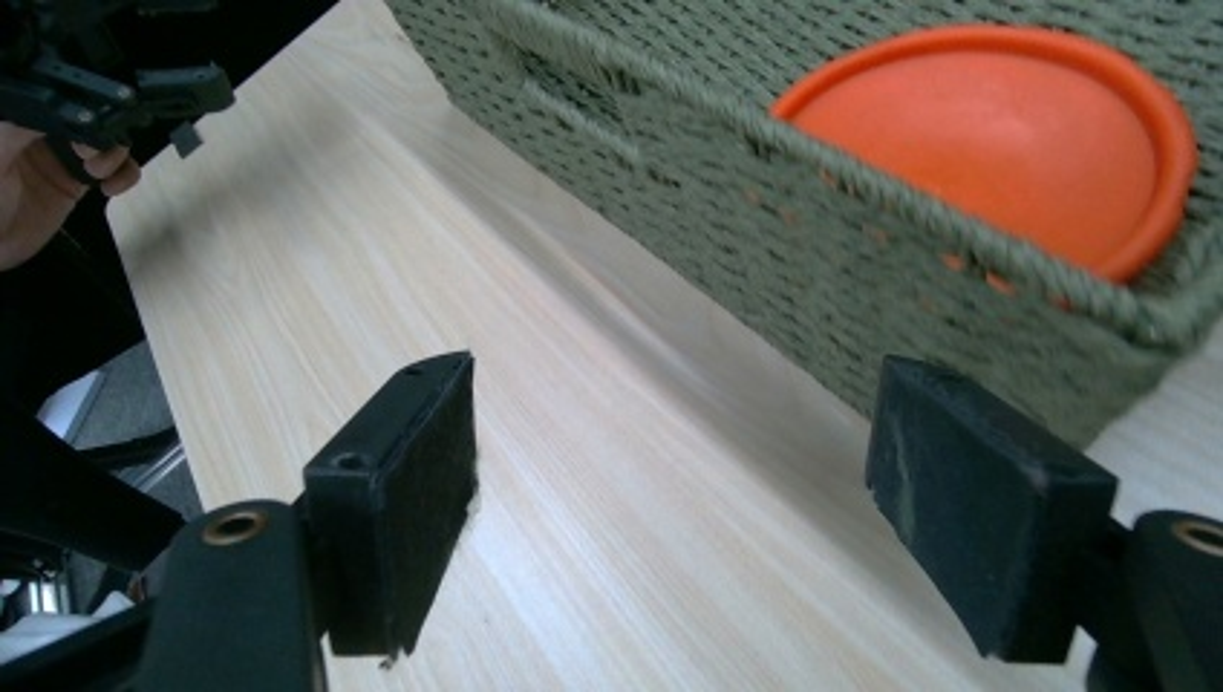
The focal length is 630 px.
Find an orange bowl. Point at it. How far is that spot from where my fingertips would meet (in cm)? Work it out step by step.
Where the fingertips would meet: pixel (659, 394), depth ≈ 11.2 cm
Orange bowl: pixel (993, 136), depth ≈ 24.2 cm
Forward = object depth − fingertip depth = 24.2 − 11.2 = 13.0 cm
Right of the fingertips ≈ 14.1 cm
Down from the fingertips ≈ -9.1 cm
Distance = √(forward² + right² + down²) = √(13.0² + 14.1² + (-9.1)²) = 21.2 cm
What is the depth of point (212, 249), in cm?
43.1
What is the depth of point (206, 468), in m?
0.334
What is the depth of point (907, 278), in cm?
14.1
